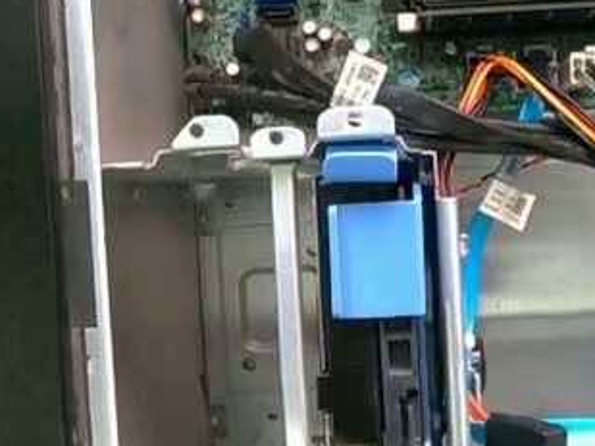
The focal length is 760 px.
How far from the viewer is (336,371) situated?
17.9 centimetres

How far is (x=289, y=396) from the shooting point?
0.179m

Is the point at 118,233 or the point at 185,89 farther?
the point at 185,89

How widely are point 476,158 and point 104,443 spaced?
163mm

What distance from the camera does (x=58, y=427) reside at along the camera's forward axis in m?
0.166

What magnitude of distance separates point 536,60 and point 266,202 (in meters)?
0.127

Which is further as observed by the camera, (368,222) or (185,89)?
(185,89)

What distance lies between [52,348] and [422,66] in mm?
194

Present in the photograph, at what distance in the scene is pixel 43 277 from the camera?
165 mm

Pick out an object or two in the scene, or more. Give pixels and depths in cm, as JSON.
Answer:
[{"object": "blue-framed disk", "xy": [378, 254], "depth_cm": 17.2}]

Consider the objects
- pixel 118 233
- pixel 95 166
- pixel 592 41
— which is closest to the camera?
pixel 95 166

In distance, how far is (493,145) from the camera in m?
0.248

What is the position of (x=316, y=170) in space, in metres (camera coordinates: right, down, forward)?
(0.005, -0.013, 0.181)

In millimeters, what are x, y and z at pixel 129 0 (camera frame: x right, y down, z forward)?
(-53, -71, 251)

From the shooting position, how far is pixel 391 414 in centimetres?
17.8

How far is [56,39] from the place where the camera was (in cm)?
16.8

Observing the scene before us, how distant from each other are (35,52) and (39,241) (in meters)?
0.039

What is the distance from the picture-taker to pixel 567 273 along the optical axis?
31.7 centimetres
